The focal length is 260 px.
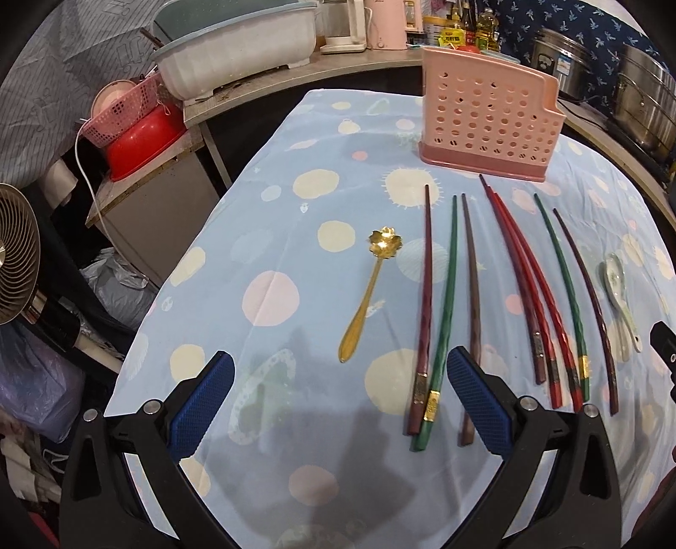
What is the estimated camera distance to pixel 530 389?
138 millimetres

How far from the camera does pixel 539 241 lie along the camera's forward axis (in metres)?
0.207

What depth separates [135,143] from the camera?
44.2 cm

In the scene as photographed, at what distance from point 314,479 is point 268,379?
2.98 inches

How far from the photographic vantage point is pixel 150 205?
49.5cm

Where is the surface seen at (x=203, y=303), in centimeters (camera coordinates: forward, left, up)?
(20.2, 11.6, -2.5)

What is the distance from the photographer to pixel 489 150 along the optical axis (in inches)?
9.83

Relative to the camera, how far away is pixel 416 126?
34.6 centimetres

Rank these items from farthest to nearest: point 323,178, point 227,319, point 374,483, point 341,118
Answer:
point 341,118, point 323,178, point 227,319, point 374,483

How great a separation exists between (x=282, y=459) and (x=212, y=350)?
0.096 m

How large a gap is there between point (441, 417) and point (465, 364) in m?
0.074

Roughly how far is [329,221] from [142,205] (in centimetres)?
53.5

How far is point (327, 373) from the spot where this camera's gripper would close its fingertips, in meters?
0.047

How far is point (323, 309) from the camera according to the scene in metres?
0.194

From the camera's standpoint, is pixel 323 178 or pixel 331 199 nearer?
pixel 331 199

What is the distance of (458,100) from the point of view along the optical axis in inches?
8.50

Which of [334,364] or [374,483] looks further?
[334,364]

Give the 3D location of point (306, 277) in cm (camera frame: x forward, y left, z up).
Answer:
(21.1, 2.6, -0.3)

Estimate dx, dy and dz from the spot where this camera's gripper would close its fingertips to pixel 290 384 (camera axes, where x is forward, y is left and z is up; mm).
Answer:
(30, 32, -39)

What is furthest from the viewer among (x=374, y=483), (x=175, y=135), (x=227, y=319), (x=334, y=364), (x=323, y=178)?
(x=175, y=135)

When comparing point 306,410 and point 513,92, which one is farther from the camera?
point 513,92

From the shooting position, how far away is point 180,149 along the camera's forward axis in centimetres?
47.2

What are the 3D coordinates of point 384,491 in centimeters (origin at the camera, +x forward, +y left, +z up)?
(11.5, -2.8, -13.2)

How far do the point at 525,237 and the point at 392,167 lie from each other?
0.565 feet

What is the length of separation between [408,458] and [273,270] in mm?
178

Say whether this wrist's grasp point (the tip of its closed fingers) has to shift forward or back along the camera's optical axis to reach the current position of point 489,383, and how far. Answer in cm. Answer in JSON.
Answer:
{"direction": "back", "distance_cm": 5.4}

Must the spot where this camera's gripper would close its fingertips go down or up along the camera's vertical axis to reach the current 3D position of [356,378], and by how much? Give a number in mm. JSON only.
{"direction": "down", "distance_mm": 34}
